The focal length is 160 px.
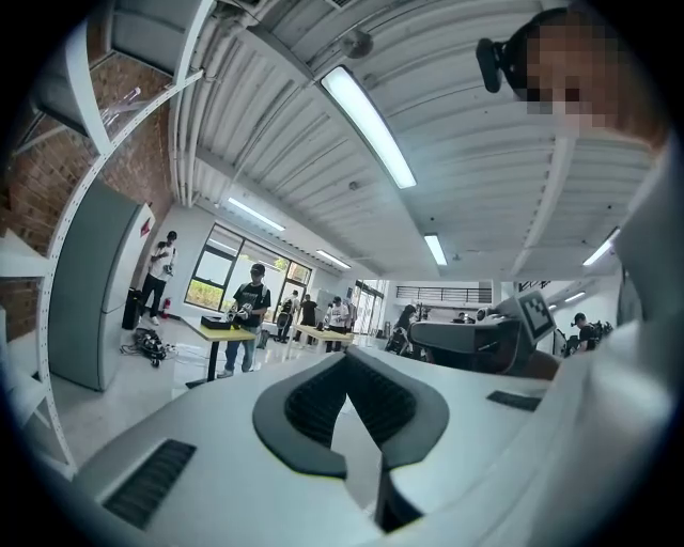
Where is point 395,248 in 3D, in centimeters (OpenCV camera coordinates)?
(122.8, -52.1, 358.9)

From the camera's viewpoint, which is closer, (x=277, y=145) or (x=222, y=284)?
(x=277, y=145)

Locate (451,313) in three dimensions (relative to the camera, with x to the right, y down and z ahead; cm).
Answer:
(300.6, 117.5, 390.1)

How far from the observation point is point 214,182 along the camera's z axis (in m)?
2.480

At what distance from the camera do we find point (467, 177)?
145.9 cm

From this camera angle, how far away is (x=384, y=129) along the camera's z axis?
95.6 centimetres

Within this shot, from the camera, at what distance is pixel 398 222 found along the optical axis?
8.781 ft

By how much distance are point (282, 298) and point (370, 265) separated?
293.8 cm

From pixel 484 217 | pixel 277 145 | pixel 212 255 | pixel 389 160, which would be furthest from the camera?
pixel 212 255

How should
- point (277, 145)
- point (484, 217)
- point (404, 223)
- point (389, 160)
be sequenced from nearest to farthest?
point (389, 160), point (277, 145), point (484, 217), point (404, 223)

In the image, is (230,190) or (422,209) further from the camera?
(230,190)

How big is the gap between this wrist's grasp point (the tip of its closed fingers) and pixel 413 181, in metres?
1.692

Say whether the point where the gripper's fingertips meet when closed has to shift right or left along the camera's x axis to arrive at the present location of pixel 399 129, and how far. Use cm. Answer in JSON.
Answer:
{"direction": "right", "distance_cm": 53.7}

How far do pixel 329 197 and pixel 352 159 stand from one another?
0.836 m

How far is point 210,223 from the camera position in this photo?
11.049 ft

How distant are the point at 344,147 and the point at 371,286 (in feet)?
13.234

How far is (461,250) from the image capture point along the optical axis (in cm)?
292.7

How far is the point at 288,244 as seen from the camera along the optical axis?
16.094 ft

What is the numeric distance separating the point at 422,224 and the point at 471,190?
1014mm

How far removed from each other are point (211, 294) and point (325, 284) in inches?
133.33

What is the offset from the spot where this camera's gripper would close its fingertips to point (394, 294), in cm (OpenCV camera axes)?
(170.0, 70.6, 498.7)

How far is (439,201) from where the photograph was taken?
1.950 meters

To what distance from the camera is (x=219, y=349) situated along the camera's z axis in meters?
2.296

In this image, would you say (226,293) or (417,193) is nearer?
(417,193)

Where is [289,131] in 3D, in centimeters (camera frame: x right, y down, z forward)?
(-60.2, -157.9, 145.1)

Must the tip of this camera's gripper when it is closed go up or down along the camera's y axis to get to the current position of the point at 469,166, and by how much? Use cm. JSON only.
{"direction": "up", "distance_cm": 120.3}

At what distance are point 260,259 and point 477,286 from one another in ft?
20.743
